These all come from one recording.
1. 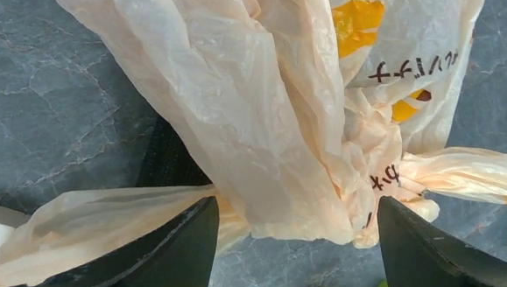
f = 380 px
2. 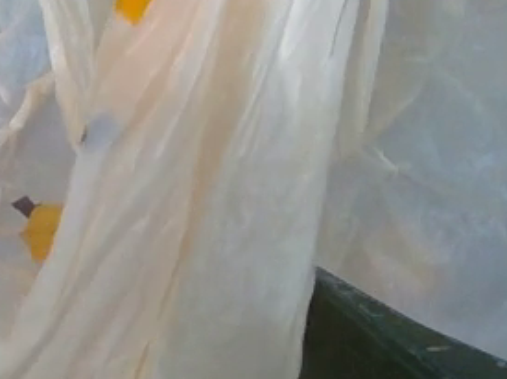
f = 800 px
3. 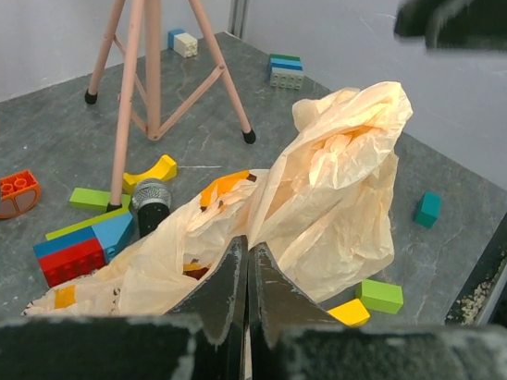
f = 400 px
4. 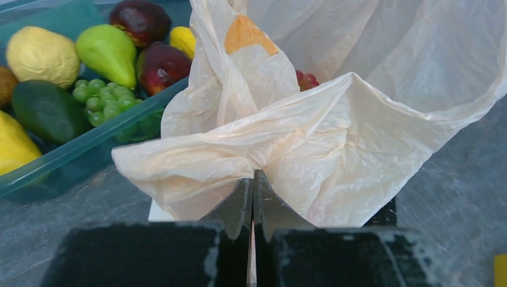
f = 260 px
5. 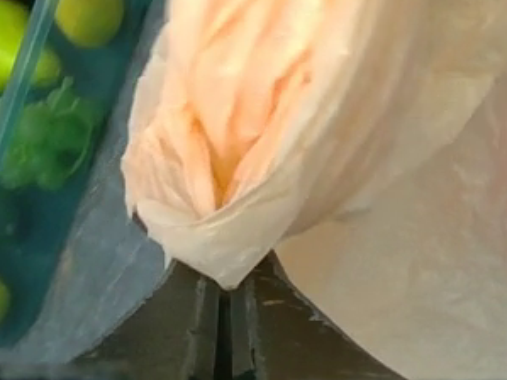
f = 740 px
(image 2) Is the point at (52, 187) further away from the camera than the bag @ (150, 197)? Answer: Yes.
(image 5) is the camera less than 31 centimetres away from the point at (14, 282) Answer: No.
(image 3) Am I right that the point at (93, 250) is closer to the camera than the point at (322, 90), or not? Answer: Yes.
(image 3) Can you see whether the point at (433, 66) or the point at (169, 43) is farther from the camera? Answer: The point at (169, 43).
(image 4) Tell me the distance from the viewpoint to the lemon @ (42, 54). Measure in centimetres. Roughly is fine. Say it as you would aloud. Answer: Thirty centimetres.
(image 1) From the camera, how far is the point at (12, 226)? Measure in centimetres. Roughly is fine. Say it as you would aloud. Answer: Seventeen centimetres.
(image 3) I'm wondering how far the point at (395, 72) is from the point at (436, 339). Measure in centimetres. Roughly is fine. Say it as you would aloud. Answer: Eighty-one centimetres.
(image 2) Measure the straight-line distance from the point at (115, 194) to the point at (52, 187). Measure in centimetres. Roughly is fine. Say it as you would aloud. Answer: Eight centimetres.
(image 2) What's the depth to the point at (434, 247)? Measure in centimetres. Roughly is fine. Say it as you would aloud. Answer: Twenty-three centimetres.
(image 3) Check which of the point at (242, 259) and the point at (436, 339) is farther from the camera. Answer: The point at (242, 259).
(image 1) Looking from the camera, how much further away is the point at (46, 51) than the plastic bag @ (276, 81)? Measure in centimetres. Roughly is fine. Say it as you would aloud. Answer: Seven centimetres.
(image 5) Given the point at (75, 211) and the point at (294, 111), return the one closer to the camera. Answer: The point at (294, 111).
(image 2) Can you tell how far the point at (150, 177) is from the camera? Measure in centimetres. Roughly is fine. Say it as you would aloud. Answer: Twelve centimetres.
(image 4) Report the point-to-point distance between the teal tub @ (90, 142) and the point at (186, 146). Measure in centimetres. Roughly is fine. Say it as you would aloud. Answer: Fifteen centimetres.
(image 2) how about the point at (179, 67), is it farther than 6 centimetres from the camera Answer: Yes.
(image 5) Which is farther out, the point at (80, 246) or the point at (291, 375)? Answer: The point at (80, 246).
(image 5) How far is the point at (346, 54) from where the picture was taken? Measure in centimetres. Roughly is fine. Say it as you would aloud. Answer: Ten centimetres.
